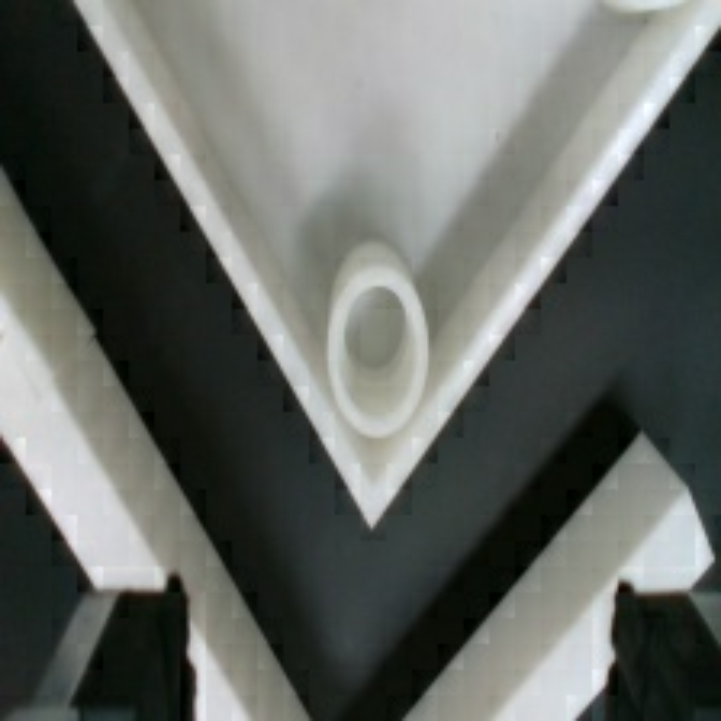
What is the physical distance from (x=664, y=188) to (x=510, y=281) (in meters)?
0.071

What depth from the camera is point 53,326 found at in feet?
0.555

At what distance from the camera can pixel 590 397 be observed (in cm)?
19.6

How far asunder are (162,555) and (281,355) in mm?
61

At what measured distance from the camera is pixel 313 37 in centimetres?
16.8

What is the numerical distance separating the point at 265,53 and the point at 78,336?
0.279 ft

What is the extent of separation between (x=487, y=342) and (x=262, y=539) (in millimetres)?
99

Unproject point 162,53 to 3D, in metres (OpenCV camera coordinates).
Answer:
(-0.066, -0.055, 0.167)

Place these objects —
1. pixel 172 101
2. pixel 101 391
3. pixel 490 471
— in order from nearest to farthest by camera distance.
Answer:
pixel 172 101 → pixel 101 391 → pixel 490 471

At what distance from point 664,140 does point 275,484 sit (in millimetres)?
159

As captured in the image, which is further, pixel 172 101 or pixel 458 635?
pixel 458 635

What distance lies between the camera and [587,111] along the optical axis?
0.176 metres

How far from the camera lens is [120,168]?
0.174 metres

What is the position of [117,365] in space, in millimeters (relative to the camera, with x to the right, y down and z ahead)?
(-90, 2, 185)

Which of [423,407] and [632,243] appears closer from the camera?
[423,407]

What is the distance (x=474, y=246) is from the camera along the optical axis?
18.4cm

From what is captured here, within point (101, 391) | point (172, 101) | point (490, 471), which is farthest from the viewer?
point (490, 471)

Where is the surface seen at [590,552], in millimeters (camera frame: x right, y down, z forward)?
(83, 41, 188)

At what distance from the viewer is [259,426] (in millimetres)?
193

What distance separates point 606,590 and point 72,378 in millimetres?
186

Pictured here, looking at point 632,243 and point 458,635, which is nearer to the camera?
point 632,243

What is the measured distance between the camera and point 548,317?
0.625 ft

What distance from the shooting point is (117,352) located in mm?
185
